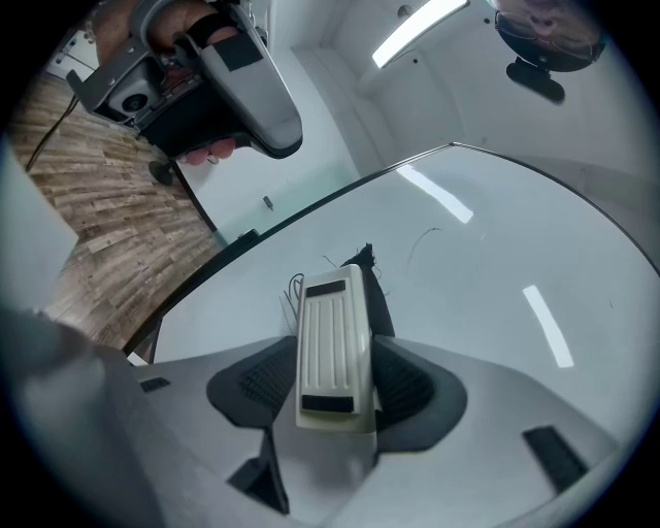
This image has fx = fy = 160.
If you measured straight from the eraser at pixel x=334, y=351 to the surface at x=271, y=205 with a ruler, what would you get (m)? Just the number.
2.259

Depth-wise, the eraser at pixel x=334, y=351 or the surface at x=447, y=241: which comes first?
eraser at pixel x=334, y=351

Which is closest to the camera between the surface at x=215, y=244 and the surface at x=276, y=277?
surface at x=276, y=277

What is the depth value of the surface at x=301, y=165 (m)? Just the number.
1.948

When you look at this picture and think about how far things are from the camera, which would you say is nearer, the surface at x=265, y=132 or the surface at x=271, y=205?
surface at x=265, y=132

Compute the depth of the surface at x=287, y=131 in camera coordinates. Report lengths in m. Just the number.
0.072

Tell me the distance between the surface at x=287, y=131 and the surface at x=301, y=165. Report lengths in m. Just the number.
2.320

